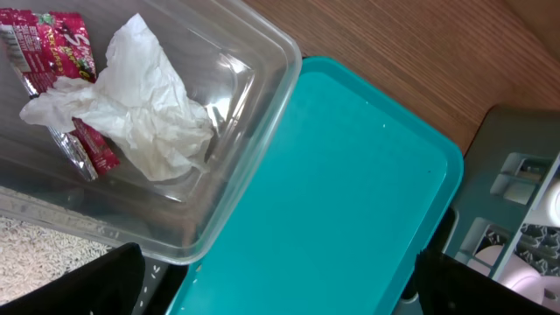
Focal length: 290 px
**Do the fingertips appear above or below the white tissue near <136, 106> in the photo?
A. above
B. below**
B

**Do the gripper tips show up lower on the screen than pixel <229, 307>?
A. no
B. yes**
A

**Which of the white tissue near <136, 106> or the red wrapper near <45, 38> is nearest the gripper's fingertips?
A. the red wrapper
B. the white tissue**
B

